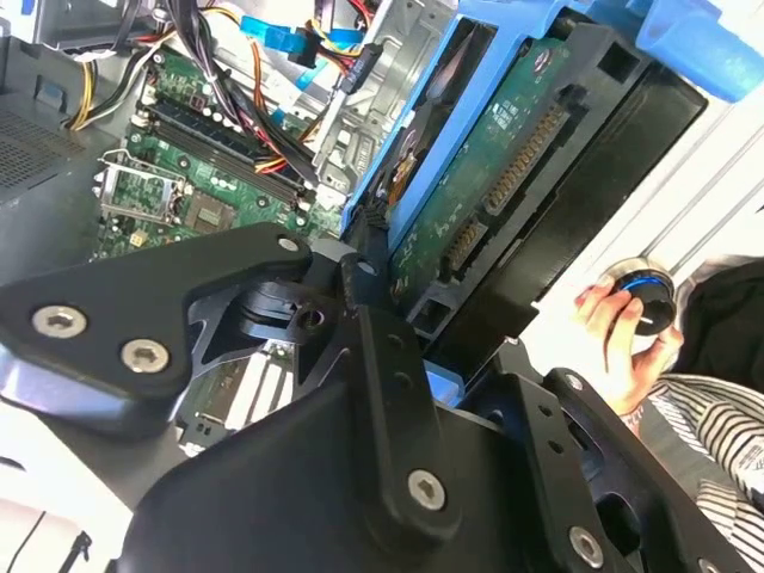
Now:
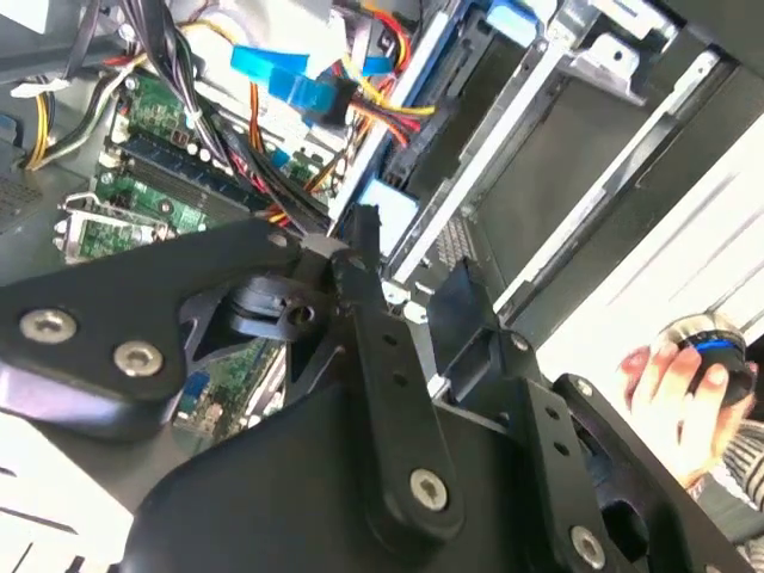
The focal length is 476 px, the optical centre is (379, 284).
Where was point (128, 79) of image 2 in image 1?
[156, 54]
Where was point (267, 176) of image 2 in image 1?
[268, 128]
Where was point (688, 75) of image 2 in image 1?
hidden
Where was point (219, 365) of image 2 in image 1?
hidden
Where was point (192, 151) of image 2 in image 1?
[207, 113]
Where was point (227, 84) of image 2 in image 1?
[235, 59]
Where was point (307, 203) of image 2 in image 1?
[299, 149]
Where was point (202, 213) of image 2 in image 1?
[214, 167]
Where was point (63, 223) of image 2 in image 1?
[101, 174]
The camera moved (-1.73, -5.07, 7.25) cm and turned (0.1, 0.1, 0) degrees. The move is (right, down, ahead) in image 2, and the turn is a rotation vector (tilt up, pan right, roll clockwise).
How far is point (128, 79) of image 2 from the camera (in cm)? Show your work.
Match in image 1: (156, 54)
Lens distortion: small
With the camera's turn undone = (156, 54) rotated by (-0.1, -0.1, 0) degrees = (155, 55)
Shift in x = 155 - 128 = 27 px
Pixels from centre = 155 - 379 = -224 px
Depth = (focal length · move right - pixels from centre · move ahead) / shift = (476 · (-1.73) - (-224) · 7.25) / 27 = (-823.48 - (-1624)) / 27 = 800.52 / 27 = 29.6 cm
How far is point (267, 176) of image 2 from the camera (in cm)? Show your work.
Match in image 1: (268, 128)
Lens distortion: small
With the camera's turn undone = (268, 128) rotated by (-0.1, -0.1, 0) degrees = (267, 129)
Shift in y = 129 - 176 = -47 px
Pixels from centre = 129 - 284 = -155 px
Depth = (focal length · move down - pixels from centre · move ahead) / shift = (476 · (-5.07) - (-155) · 7.25) / (-47) = (-2413.32 - (-1123.75)) / (-47) = -1289.57 / (-47) = 27.4 cm
